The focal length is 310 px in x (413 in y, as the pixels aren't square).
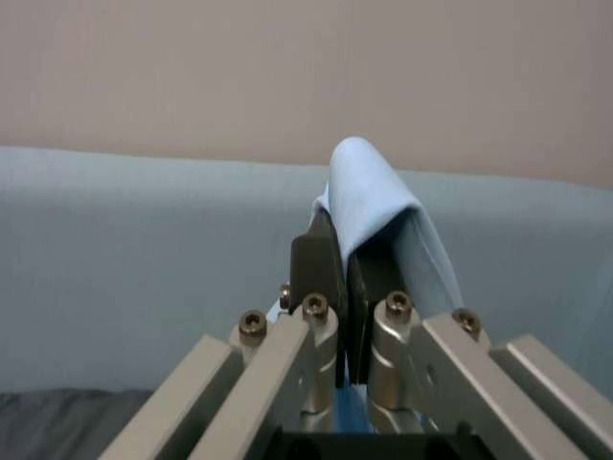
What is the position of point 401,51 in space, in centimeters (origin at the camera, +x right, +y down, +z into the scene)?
(18.7, -25.5, 58.3)

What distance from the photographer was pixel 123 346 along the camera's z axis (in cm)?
66.0

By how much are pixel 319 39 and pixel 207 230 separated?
1.095 ft

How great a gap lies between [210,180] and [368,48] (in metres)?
0.347

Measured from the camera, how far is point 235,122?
24.08 inches

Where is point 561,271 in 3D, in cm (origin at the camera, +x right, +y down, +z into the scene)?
(56.0, 6.5, 66.5)

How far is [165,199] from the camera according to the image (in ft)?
1.886

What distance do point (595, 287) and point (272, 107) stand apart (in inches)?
29.88

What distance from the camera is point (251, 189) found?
1.889 ft

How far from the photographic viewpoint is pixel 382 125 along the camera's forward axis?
25.31 inches

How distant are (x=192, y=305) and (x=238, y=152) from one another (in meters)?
0.250

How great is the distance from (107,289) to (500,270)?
80.4 centimetres

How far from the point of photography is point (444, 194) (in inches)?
24.87

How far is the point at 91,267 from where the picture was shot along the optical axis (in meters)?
0.595

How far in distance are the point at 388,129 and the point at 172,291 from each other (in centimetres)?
50.4

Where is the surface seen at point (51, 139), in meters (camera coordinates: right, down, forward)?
(-0.494, -0.136, 0.607)

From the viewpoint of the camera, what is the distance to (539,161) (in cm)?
69.3

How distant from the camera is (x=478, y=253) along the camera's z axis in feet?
2.095
